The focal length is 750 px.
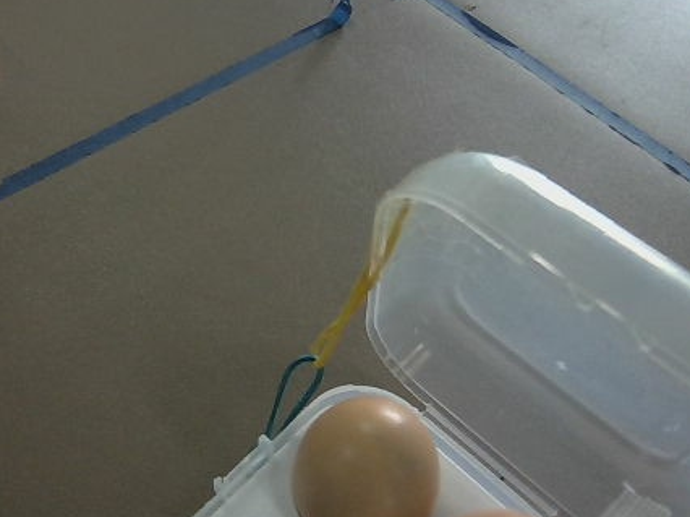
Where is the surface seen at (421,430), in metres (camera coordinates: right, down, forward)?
(0.022, 0.050, 0.221)

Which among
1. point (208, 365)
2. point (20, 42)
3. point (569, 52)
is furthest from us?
point (569, 52)

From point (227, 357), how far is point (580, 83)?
244 mm

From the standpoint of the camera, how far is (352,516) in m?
0.21

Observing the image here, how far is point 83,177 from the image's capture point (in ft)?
1.09

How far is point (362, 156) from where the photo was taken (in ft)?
1.17

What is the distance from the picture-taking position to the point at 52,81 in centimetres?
36.5

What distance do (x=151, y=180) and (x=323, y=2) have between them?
6.37 inches

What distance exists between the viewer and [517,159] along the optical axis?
36.7 centimetres

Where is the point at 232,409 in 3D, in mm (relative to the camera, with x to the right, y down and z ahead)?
(-41, 55, 275)

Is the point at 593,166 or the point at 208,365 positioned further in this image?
the point at 593,166

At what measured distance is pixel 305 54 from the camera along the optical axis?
1.303 feet

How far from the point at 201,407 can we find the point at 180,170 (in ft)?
0.38

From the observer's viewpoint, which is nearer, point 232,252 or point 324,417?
point 324,417

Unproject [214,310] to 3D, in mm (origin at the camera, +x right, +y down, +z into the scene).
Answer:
(-52, 21, 299)

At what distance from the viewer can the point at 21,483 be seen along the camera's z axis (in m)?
0.25

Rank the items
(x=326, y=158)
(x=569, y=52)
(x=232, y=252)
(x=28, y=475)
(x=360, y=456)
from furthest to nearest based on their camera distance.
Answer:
1. (x=569, y=52)
2. (x=326, y=158)
3. (x=232, y=252)
4. (x=28, y=475)
5. (x=360, y=456)

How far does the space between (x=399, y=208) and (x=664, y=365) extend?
68mm

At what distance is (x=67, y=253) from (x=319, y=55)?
0.566 ft

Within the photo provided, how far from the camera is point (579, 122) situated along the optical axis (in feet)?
1.27

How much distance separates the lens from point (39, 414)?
0.871 ft

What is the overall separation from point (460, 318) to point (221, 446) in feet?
0.32

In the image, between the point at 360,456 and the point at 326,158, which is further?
the point at 326,158
